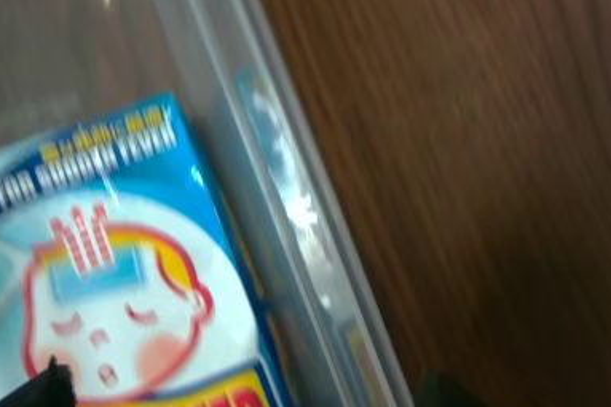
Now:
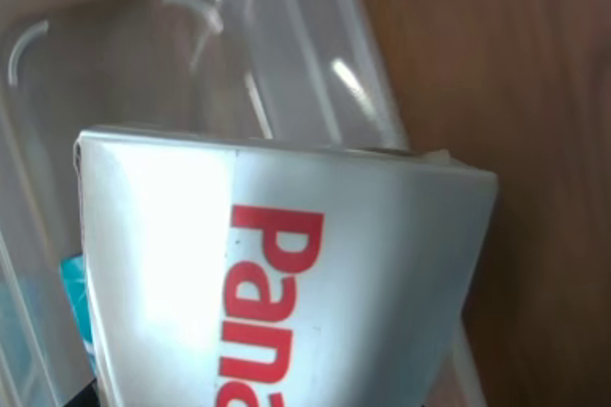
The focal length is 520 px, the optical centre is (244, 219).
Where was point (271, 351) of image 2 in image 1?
moved
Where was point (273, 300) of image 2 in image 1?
moved
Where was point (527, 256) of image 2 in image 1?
[512, 190]
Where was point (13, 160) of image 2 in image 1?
out of view
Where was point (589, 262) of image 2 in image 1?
[597, 196]
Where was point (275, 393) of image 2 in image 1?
moved
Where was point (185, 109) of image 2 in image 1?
[66, 26]
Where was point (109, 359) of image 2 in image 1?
moved
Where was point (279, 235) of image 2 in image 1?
moved
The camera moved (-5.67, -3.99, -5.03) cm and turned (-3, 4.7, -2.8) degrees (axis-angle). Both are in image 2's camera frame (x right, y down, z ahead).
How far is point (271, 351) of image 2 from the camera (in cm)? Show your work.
In image 1: it moved, so can't triangulate
Depth ≈ 6.3 cm
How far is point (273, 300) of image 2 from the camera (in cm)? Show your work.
In image 1: it moved, so can't triangulate
Depth ≈ 6.2 cm
